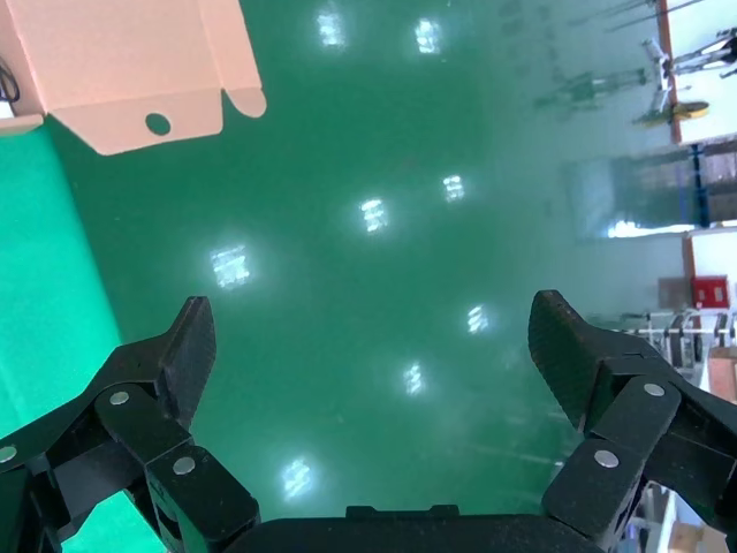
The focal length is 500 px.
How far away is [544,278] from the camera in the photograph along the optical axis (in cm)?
148.5

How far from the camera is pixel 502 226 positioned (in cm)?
125.9

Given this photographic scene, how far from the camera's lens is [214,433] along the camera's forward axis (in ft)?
1.857

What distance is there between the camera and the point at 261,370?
24.66 inches

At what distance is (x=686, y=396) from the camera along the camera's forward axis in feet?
0.342

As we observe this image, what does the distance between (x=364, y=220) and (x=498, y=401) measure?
2.062ft

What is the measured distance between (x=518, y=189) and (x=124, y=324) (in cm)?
111.1

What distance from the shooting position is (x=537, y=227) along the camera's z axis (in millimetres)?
1453

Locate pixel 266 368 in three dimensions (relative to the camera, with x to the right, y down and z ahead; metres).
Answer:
(-0.130, 0.116, 0.631)

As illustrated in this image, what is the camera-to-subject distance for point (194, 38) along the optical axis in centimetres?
50.0

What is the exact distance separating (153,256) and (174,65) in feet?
0.631

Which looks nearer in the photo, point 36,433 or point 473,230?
point 36,433

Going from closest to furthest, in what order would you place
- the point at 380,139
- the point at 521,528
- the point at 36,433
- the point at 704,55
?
the point at 521,528 → the point at 36,433 → the point at 380,139 → the point at 704,55

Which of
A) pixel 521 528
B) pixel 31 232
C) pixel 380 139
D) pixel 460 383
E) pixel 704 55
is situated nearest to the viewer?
pixel 521 528

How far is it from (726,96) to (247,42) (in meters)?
4.446

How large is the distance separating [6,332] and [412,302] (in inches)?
25.12

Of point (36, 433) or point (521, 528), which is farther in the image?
point (36, 433)

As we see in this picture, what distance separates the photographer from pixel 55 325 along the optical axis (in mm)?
437

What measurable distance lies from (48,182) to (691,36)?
4.661m

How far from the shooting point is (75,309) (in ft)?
1.480

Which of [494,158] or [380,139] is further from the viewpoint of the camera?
[494,158]

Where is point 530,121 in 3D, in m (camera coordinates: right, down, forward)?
(0.455, -0.438, 1.449)

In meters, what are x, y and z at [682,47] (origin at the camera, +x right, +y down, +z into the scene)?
(2.355, -1.721, 3.907)
